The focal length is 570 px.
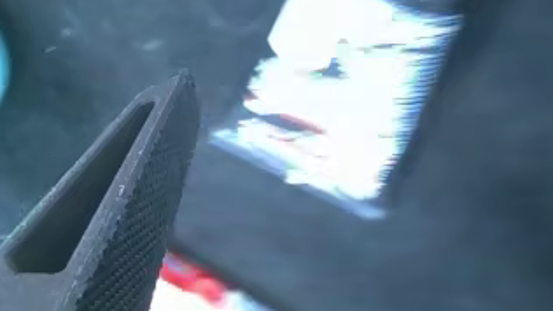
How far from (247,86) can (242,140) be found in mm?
23

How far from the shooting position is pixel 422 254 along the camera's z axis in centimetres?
24.0

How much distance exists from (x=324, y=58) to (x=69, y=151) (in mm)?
142

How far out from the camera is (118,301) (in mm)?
92

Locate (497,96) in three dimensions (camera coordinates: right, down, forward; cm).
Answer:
(8.4, -2.2, 20.6)

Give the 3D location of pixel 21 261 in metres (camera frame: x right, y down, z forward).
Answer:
(-0.036, 0.015, 0.088)

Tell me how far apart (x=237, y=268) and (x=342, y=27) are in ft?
0.450

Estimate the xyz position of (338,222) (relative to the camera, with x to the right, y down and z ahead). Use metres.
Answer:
(0.027, 0.029, 0.245)

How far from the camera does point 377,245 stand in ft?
0.802

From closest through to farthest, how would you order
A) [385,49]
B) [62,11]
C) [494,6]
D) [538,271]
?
[385,49]
[494,6]
[538,271]
[62,11]

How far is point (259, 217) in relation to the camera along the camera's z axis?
255 millimetres

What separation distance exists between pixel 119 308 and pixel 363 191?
13.9cm

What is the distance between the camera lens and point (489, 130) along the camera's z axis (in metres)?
0.211

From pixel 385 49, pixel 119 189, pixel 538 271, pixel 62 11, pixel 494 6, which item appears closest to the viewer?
pixel 119 189

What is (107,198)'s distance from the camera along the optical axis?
9.5 cm

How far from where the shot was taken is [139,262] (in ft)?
0.328

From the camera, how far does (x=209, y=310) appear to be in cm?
26.4

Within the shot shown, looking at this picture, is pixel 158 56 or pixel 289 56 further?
pixel 158 56

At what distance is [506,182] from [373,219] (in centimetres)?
5.7

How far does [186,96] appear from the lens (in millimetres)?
122

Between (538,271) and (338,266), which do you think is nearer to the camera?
(538,271)

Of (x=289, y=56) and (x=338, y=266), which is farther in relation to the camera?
(x=338, y=266)
